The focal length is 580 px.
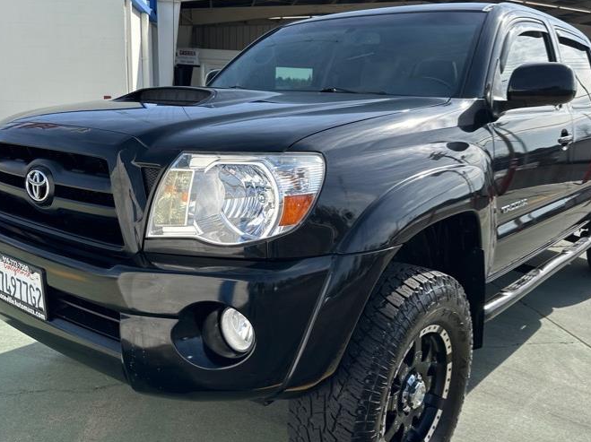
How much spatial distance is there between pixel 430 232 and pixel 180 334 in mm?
1077

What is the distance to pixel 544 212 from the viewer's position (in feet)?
9.79

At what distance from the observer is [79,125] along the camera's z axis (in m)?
1.89

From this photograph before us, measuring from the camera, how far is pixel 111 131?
1.78 meters

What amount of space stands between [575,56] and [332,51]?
1.84m

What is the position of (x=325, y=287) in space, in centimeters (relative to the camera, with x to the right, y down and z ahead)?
(8, 18, 157)

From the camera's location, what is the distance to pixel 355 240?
1623mm

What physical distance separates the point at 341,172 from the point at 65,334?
3.30 ft

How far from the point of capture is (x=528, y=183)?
2.69m

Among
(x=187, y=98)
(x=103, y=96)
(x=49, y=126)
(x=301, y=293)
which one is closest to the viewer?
(x=301, y=293)

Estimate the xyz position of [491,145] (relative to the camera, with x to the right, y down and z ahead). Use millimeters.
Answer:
(794, -304, 2348)

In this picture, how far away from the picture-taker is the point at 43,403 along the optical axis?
260 cm

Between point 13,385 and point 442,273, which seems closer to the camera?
point 442,273

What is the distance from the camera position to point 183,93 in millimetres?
2479

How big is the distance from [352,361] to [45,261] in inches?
39.5

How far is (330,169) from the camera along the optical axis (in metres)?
1.66

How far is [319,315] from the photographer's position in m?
1.56

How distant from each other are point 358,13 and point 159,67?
1162 cm

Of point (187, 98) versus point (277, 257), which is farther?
point (187, 98)

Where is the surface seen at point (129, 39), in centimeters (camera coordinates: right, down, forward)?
(-345, -377, 1221)

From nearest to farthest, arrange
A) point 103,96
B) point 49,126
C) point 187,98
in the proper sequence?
point 49,126
point 187,98
point 103,96

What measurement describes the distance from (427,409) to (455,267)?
56 cm

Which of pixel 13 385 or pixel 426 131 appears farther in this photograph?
pixel 13 385
